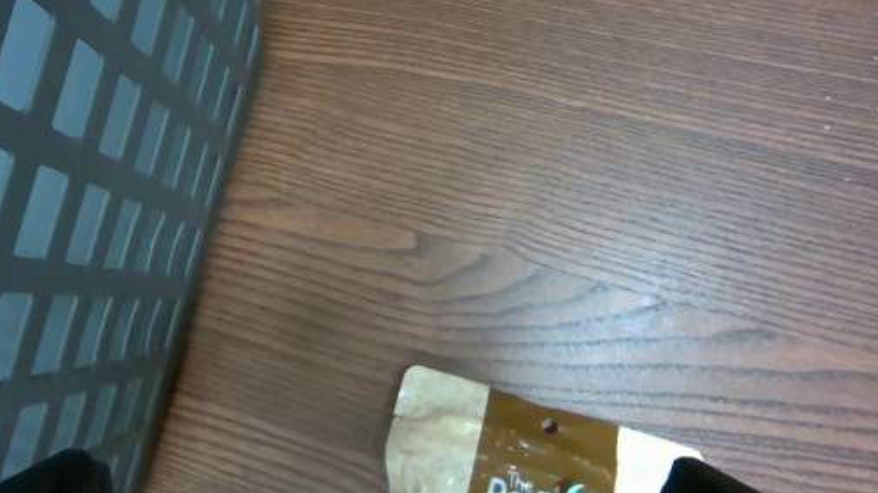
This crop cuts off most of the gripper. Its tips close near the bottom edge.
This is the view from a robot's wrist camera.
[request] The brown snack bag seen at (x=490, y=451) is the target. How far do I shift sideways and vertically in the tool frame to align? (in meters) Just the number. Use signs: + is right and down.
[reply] [0.056, 0.122]
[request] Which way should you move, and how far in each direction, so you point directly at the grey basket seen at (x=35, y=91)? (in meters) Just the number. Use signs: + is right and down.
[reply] [-0.086, -0.053]
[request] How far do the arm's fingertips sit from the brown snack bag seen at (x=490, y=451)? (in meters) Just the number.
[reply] 0.195
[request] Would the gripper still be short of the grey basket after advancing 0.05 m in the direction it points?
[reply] yes
